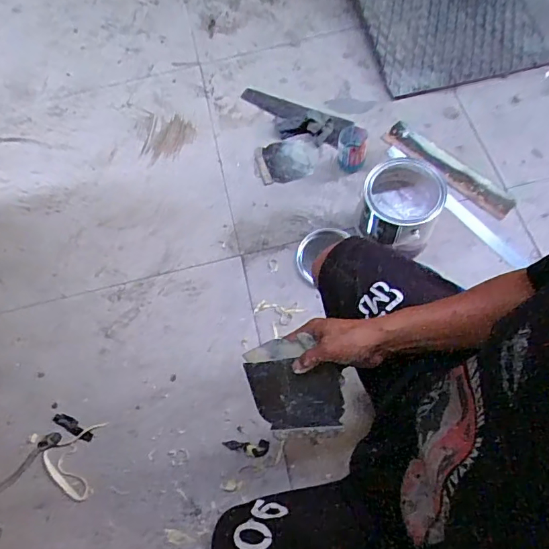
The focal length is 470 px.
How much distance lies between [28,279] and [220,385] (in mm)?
493

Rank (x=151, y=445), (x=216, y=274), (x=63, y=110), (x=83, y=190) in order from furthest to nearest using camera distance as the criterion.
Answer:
(x=63, y=110), (x=83, y=190), (x=216, y=274), (x=151, y=445)

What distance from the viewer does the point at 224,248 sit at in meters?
1.004

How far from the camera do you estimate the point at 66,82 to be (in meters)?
1.233

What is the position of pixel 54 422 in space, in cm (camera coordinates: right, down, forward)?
(-41.2, 27.8, 87.5)

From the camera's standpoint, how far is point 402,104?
110.8cm

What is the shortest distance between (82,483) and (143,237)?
1.622 feet

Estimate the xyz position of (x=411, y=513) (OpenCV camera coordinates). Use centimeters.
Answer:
(12.1, 21.1, 41.2)

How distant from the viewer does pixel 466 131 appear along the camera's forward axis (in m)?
1.077

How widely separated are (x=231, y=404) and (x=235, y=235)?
1.166ft

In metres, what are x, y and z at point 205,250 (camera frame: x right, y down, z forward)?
(-0.149, -0.051, 1.007)

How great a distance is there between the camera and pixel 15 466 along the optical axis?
86.0 cm

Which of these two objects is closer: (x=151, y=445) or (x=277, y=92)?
(x=151, y=445)

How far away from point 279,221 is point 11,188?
2.134 feet

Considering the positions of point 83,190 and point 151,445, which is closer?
point 151,445

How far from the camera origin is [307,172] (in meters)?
1.073

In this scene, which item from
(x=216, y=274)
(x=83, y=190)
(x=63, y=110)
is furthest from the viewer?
(x=63, y=110)

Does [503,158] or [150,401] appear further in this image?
[503,158]

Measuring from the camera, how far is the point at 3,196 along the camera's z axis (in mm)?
1095

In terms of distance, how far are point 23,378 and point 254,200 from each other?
597 millimetres

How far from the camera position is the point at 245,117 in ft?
3.740

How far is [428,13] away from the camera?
45.99 inches

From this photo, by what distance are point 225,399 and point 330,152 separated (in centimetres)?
59.9
